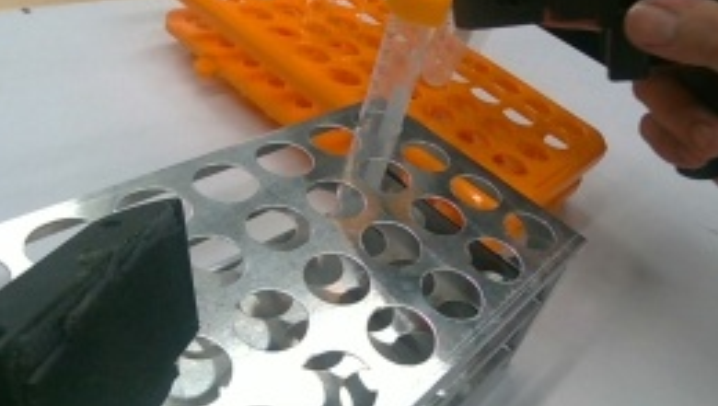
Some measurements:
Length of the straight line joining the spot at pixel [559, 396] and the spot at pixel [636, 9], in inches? 6.2
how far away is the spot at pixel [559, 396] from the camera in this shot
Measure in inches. 9.5
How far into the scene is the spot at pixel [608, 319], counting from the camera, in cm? 28.3
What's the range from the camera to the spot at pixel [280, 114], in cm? 31.7
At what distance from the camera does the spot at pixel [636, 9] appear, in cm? 21.3
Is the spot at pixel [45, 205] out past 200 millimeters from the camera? Yes.
